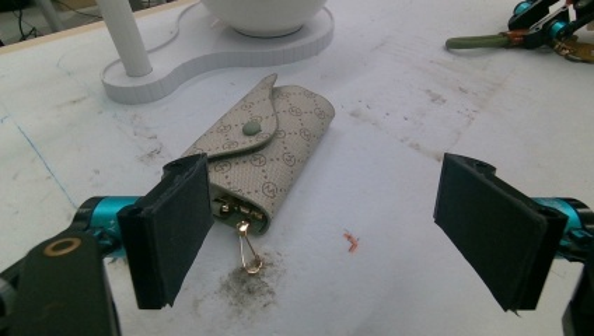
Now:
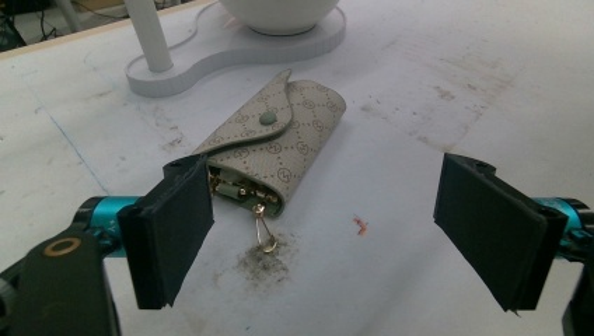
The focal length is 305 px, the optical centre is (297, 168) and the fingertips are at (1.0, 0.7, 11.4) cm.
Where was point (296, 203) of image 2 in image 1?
[282, 219]
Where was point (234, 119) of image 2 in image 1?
[216, 129]
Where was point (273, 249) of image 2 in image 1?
[259, 270]
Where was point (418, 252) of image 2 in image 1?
[412, 269]
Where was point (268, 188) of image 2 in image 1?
[252, 204]
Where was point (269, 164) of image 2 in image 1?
[253, 178]
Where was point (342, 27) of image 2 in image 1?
[330, 28]
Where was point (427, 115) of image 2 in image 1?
[419, 120]
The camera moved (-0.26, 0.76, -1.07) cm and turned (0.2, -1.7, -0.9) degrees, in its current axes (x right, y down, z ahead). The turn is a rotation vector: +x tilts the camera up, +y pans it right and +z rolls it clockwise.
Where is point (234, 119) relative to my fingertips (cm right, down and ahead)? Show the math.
In image 1: (216, 129)
Lens distortion: small
Corrected for the turn = (216, 129) rotated by (-0.2, 1.7, 0.9) degrees = (226, 129)
Disparity in y = 129 - 119 = 10 px
Pixels from centre = 129 - 168 = -39 px
Depth = (focal length * move down - pixels from centre * move ahead) / disparity = (305 * 0.76 - (-39) * (-1.07)) / 10 = (231.8 - 41.73) / 10 = 190.07 / 10 = 19.0 cm
Right of the camera = (x - centre x) * depth / focal length = (234 - 297) * 19.0 / 305 = -3.9 cm
Down from the camera = (y - centre y) * depth / focal length = (119 - 168) * 19.0 / 305 = -3.1 cm
Offset = (right, down, depth) - fingertips = (-3.9, -3.1, 19.0) - (1.0, 0.7, 11.4) = (-4.9, -3.8, 7.6) cm
Is that point where the fingertips would close? no
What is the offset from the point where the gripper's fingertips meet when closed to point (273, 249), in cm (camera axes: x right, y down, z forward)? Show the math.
In image 1: (259, 270)
Lens distortion: small
Corrected for the turn = (259, 270) rotated by (-0.2, 1.7, 0.9) degrees = (267, 270)
Disparity in y = 270 - 249 = 21 px
Pixels from centre = 270 - 168 = 102 px
Depth = (focal length * move down - pixels from centre * move ahead) / disparity = (305 * 0.76 - 102 * (-1.07)) / 21 = (231.8 - (-109.14)) / 21 = 340.94 / 21 = 16.2 cm
Right of the camera = (x - centre x) * depth / focal length = (273 - 297) * 16.2 / 305 = -1.3 cm
Down from the camera = (y - centre y) * depth / focal length = (249 - 168) * 16.2 / 305 = 4.3 cm
Offset = (right, down, depth) - fingertips = (-1.3, 4.3, 16.2) - (1.0, 0.7, 11.4) = (-2.3, 3.6, 4.8) cm
Is that point where the fingertips would close? no
